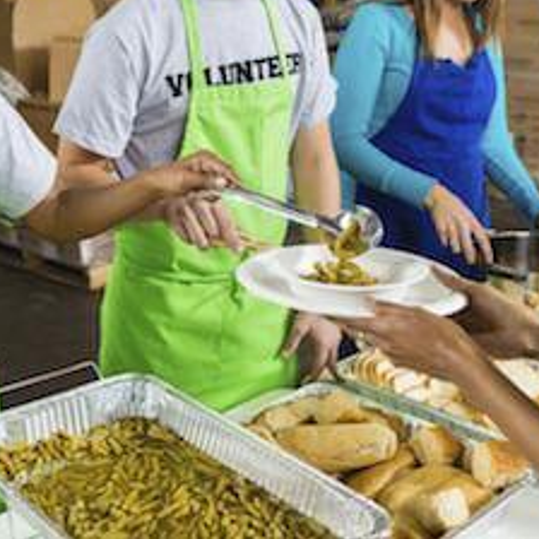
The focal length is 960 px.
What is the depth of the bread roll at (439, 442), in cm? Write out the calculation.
Endpoints: (409, 444), (462, 445)
Real span ≈ 7.5 cm
Span in the image = √((462 - 409)² + (445 - 444)²) = 53 px
Depth = focal length × real span / span in the image = 960 × 7.5 / 53 = 135.8 cm
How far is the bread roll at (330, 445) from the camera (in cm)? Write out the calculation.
Endpoints: (280, 446), (399, 441)
Real span ≈ 16.8 cm
Span in the image = √((399 - 280)² + (446 - 441)²) = 119 px
Depth = focal length × real span / span in the image = 960 × 16.8 / 119 = 135.5 cm
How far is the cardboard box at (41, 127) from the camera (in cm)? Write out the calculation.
Endpoints: (19, 101), (55, 150)
Real span ≈ 29.9 cm
Span in the image = √((55 - 19)² + (150 - 101)²) = 61 px
Depth = focal length × real span / span in the image = 960 × 29.9 / 61 = 470.6 cm
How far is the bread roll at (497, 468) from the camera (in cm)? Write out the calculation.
Endpoints: (466, 465), (528, 465)
Real span ≈ 8.5 cm
Span in the image = 528 - 466 = 62 px
Depth = focal length × real span / span in the image = 960 × 8.5 / 62 = 131.6 cm
